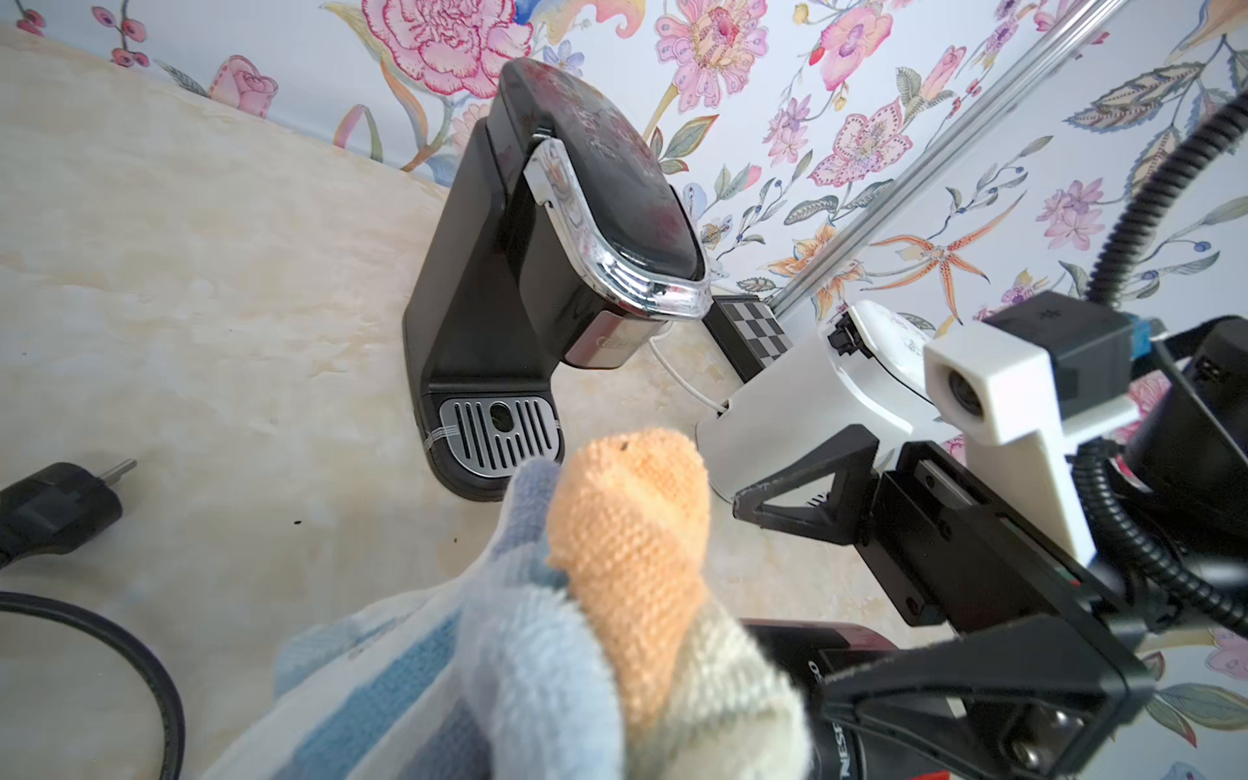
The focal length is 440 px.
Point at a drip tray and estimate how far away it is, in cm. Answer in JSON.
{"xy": [496, 431], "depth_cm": 36.1}
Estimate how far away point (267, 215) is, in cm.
38.5
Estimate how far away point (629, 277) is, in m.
0.210
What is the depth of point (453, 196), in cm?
31.5
